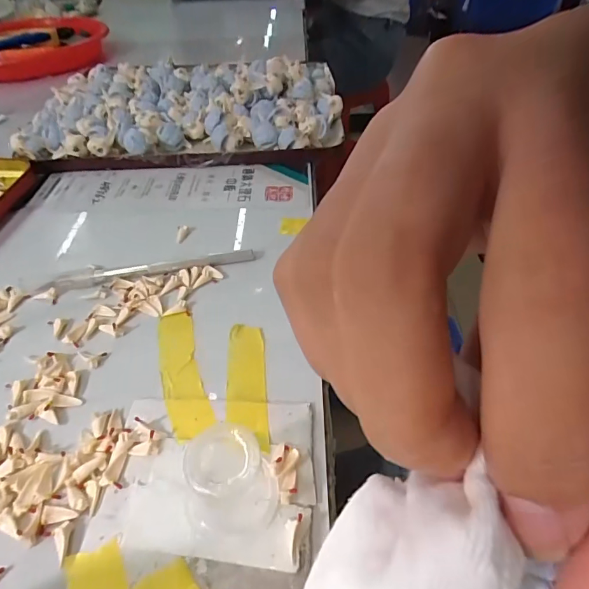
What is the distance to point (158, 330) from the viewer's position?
9.81 inches

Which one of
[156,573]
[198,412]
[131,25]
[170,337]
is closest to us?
[156,573]

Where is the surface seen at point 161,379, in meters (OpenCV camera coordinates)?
(-0.071, 0.045, 0.224)

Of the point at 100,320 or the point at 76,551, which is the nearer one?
the point at 76,551

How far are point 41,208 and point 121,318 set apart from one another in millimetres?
160

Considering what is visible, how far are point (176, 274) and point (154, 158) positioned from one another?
146mm

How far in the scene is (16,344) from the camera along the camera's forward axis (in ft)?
0.795

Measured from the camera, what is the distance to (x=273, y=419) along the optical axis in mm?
204

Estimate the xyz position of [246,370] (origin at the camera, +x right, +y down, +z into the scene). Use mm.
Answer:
(-26, 41, 228)

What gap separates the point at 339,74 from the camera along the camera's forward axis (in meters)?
1.117

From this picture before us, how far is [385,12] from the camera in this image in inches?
47.15

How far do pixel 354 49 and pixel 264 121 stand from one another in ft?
2.818

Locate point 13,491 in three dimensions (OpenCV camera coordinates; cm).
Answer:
(-12.1, 8.5, 18.2)

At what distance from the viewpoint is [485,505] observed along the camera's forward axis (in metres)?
0.067

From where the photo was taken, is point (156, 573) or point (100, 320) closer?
point (156, 573)

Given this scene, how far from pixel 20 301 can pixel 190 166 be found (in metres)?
0.181

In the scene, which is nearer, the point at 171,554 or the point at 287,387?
the point at 171,554

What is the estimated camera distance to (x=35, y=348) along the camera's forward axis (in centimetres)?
24.1

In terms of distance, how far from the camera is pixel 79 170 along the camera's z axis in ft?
1.239

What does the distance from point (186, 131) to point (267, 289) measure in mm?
211

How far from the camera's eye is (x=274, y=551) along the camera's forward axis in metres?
0.162

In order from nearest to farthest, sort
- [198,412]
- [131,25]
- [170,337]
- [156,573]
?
1. [156,573]
2. [198,412]
3. [170,337]
4. [131,25]

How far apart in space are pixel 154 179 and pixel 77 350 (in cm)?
18.0
